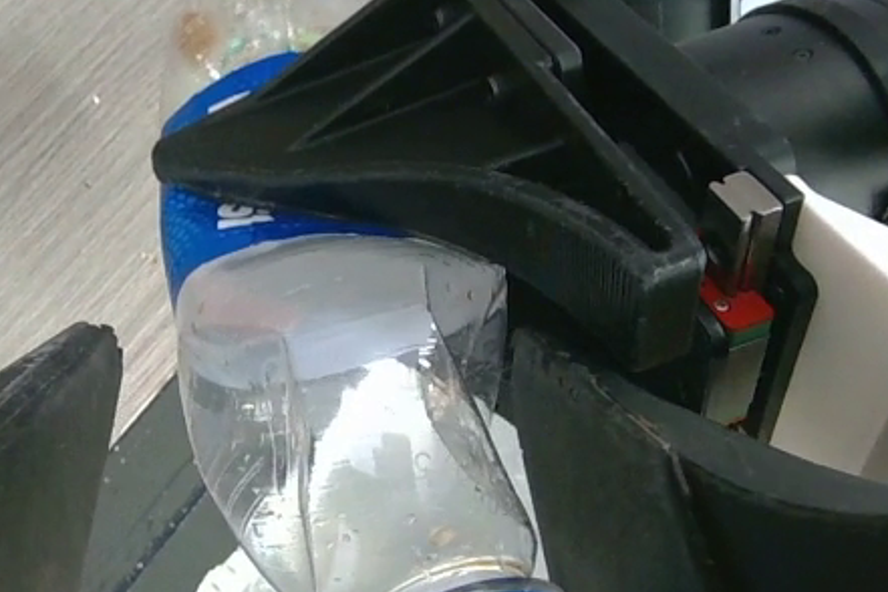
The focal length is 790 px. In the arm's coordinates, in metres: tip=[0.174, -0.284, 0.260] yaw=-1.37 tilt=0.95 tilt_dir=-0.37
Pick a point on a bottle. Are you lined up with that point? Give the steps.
Bottle: at (341, 345)
Where the gripper would land if lowered vertically: (314, 340)
Error right in the image ~ -0.012 m (measured in the arm's xy plane; from this camera angle, the point appears right of the landing spot)
Error up in the image ~ 0.006 m
Image right, in the arm's axes = (cos(yaw), sin(yaw)) = (cos(-1.37), sin(-1.37)) = (0.199, -0.980)
Image up, in the arm's axes = (-sin(yaw), cos(yaw)) = (0.980, 0.199)
Move = error right * image right + error up * image up = -0.012 * (0.199, -0.980) + 0.006 * (0.980, 0.199) = (0.003, 0.013) m
Goal = tip + move = (0.174, -0.284) + (0.003, 0.013) = (0.177, -0.271) m
Distance to move = sqrt(0.003**2 + 0.013**2) = 0.013 m
Lined up (within 0.02 m)? 0.013 < 0.02, so yes
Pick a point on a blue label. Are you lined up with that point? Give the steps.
Blue label: at (202, 228)
Where the gripper would land if lowered vertically: (314, 340)
Error right in the image ~ -0.008 m
Error up in the image ~ 0.019 m
Image right, in the arm's axes = (cos(yaw), sin(yaw)) = (cos(-1.37), sin(-1.37)) = (0.199, -0.980)
Image up, in the arm's axes = (-sin(yaw), cos(yaw)) = (0.980, 0.199)
Move = error right * image right + error up * image up = -0.008 * (0.199, -0.980) + 0.019 * (0.980, 0.199) = (0.017, 0.012) m
Goal = tip + move = (0.174, -0.284) + (0.017, 0.012) = (0.191, -0.272) m
Distance to move = sqrt(0.017**2 + 0.012**2) = 0.021 m
Lined up (within 0.02 m)? 0.021 >= 0.02, so no
